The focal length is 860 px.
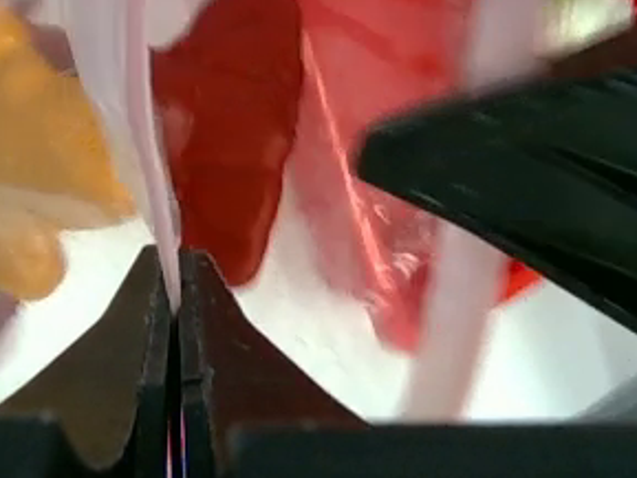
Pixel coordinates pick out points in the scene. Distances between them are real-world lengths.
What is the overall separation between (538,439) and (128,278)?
0.094 m

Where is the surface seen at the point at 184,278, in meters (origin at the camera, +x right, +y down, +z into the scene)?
(-0.020, 0.006, 0.125)

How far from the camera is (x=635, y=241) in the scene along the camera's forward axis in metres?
0.183

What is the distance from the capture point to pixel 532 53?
0.629ft

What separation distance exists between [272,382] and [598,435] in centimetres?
5.6

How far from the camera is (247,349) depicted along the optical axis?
0.326 ft

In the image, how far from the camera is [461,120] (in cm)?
18.5

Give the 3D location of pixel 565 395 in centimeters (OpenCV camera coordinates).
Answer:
(15.8, 10.0, 60.0)

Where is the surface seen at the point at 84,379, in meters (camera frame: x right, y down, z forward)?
(-0.024, 0.014, 0.087)

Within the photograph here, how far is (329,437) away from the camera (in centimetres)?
3.5

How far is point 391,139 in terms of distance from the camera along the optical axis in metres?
0.193

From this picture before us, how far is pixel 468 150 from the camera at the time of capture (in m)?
0.188

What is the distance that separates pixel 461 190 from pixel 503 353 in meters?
0.392

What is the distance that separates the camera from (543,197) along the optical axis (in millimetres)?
186

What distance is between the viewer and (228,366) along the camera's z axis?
0.094 metres
